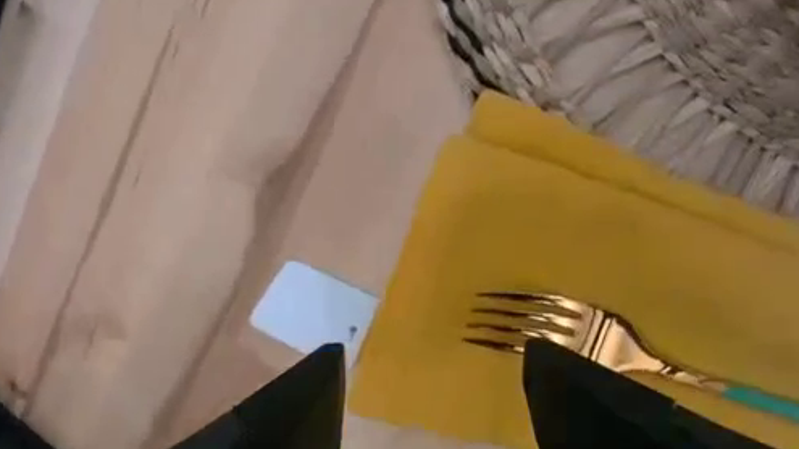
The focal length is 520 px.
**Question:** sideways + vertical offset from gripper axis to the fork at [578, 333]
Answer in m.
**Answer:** Right by 0.059 m, down by 0.031 m

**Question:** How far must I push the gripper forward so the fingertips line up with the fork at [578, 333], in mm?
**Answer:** 77 mm

